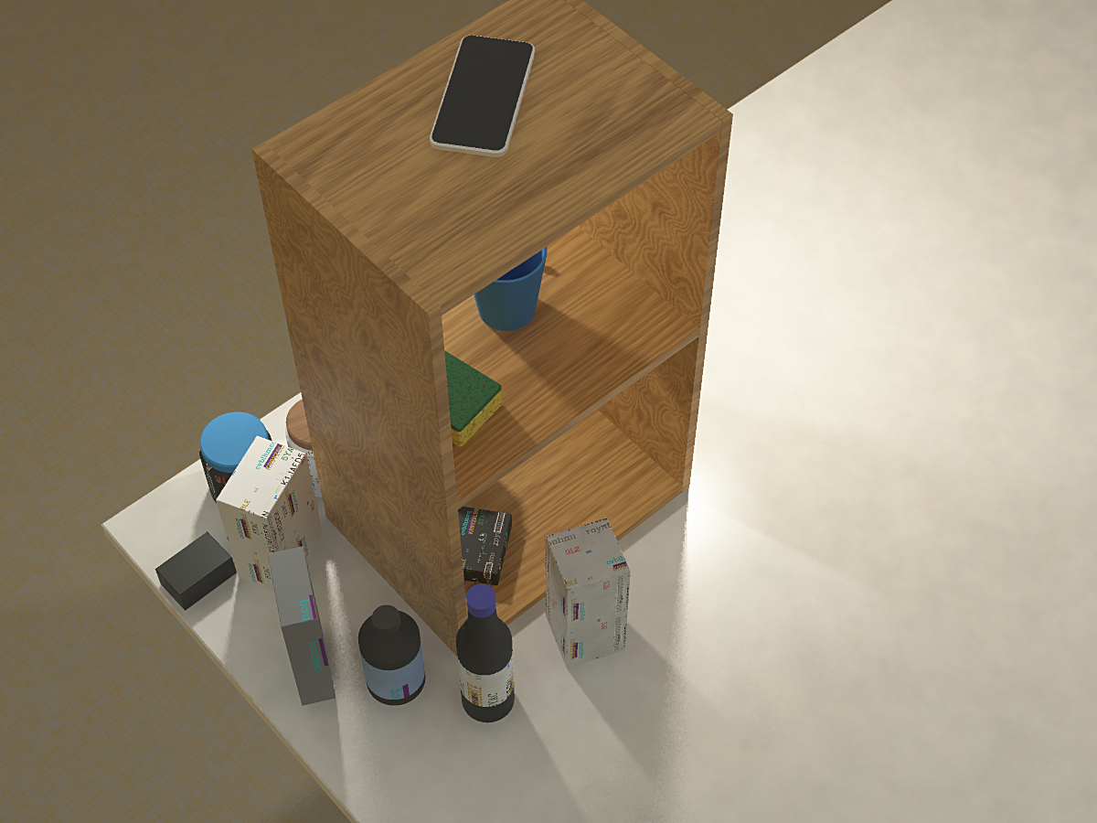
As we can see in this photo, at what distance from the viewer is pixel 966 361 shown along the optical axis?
7.252ft

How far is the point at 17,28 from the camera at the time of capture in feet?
11.691

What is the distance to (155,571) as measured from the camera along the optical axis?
199.4cm

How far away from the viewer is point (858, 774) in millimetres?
1877

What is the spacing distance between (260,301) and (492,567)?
1.294 meters

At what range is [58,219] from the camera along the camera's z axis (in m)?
3.250

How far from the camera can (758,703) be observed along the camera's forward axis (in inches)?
75.89

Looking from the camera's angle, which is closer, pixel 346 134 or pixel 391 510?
pixel 346 134

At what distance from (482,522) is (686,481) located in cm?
25.7

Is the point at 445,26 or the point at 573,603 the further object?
the point at 445,26

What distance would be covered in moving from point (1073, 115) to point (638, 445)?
0.876 m

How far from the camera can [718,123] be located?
1582 millimetres

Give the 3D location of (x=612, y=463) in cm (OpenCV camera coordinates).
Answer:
(7.9, 6.4, 210.3)

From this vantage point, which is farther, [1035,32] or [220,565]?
[1035,32]

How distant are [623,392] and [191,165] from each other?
156.2cm

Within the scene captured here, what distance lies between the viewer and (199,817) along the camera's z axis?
8.364 feet

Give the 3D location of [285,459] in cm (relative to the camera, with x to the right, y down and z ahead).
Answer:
(-29.5, 5.4, 191.7)
